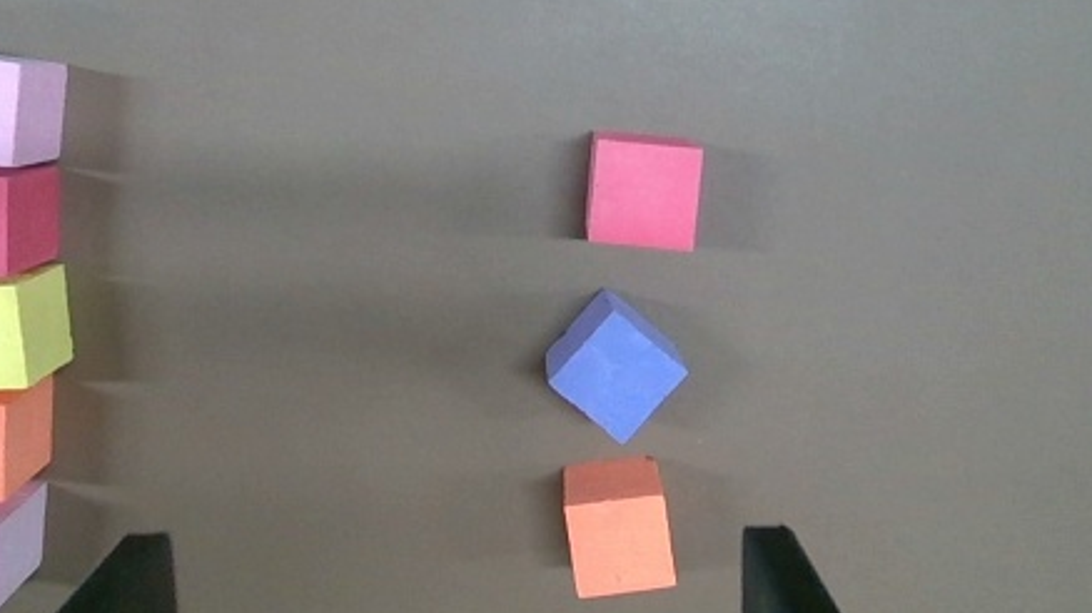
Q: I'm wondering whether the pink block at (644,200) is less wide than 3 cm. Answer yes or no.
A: No.
